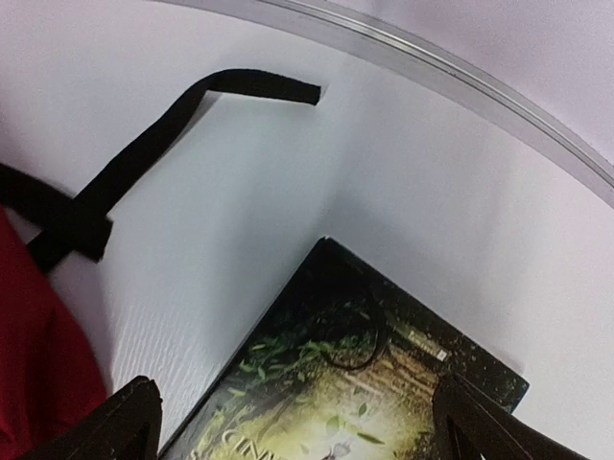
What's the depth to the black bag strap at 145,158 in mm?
Looks like 168 mm.

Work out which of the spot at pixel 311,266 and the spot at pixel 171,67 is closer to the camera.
That would be the spot at pixel 311,266.

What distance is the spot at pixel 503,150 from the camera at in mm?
Approximately 173 mm.

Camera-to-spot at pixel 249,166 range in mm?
171 mm, roughly.

